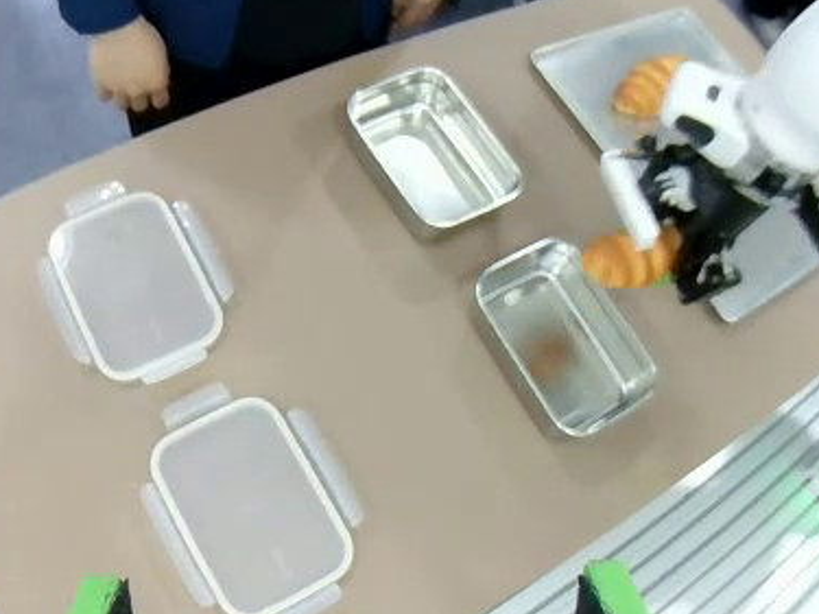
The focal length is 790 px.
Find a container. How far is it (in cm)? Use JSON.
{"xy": [440, 162], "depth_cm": 85.2}
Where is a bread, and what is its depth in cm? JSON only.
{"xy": [641, 97], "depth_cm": 88.8}
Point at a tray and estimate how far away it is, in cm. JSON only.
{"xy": [586, 68], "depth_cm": 93.1}
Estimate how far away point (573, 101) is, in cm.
90.1
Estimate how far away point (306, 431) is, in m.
0.729
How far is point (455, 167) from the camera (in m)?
0.848
